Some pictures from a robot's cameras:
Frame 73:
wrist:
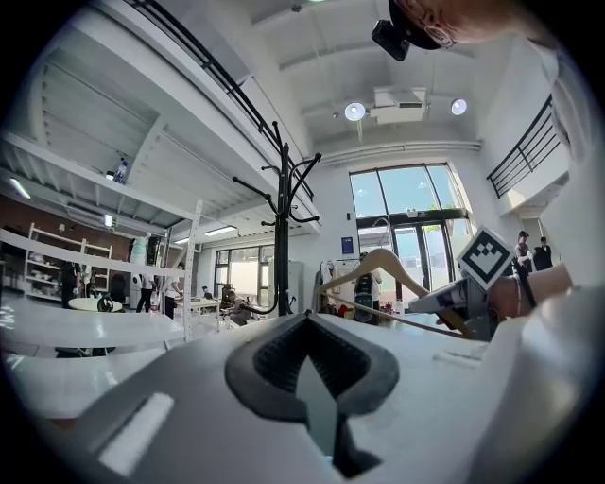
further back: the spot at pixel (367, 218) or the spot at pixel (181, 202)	spot at pixel (367, 218)
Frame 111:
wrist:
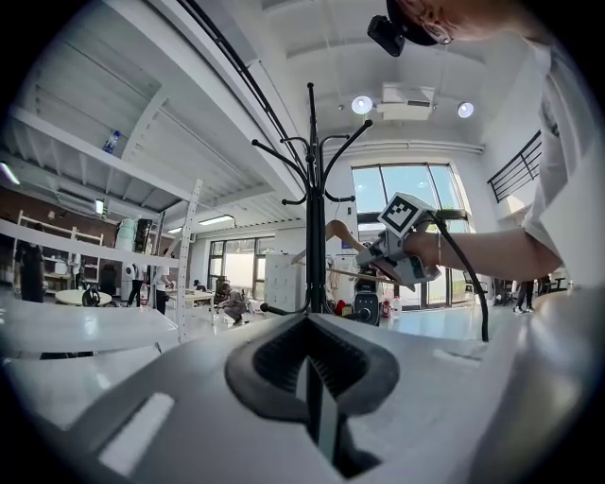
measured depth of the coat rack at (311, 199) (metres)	0.4
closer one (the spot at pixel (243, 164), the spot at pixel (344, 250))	spot at pixel (243, 164)
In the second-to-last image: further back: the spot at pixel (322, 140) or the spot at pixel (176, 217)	spot at pixel (322, 140)
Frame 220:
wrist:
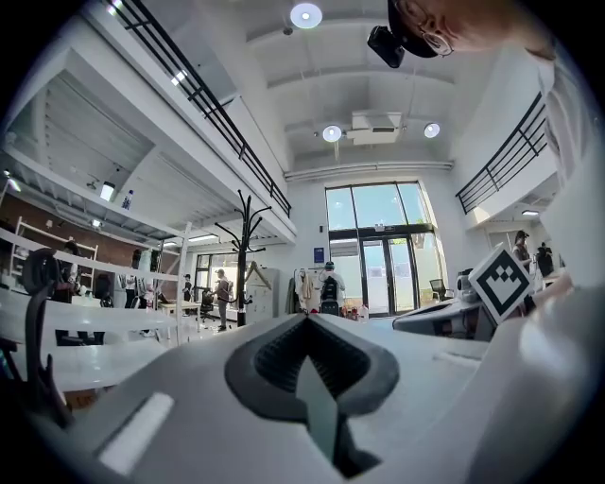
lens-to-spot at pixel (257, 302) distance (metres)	3.6
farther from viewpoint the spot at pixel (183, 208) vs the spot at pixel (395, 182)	spot at pixel (395, 182)
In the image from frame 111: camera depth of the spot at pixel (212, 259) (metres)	4.7
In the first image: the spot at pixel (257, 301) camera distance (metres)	4.2
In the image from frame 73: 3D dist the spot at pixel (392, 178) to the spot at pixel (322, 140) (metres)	2.6
